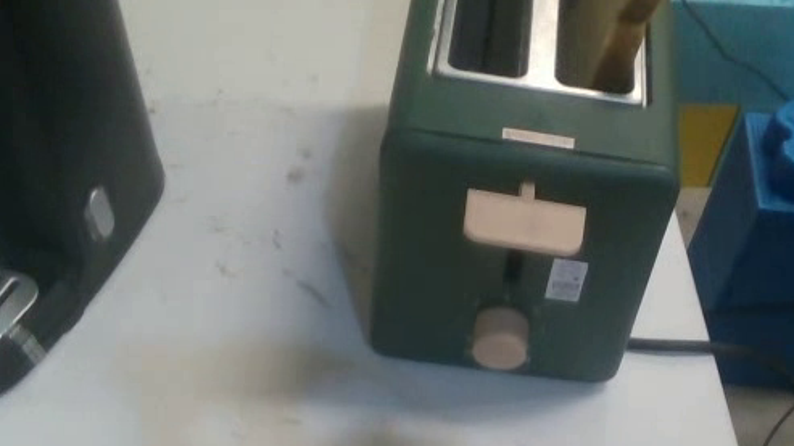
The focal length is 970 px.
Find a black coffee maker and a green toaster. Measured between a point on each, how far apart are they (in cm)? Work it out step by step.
Black coffee maker: at (63, 177), depth ≈ 46.7 cm
Green toaster: at (529, 184), depth ≈ 40.5 cm
Difference in the image plane ≈ 21.8 cm
Depth difference = 46.7 - 40.5 = 6.2 cm
Distance = √(difference in the image plane² + depth difference²) = √(21.8² + 6.2²) = 22.7 cm
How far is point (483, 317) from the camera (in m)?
0.467
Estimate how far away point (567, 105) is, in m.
0.414
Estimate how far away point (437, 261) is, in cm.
44.8
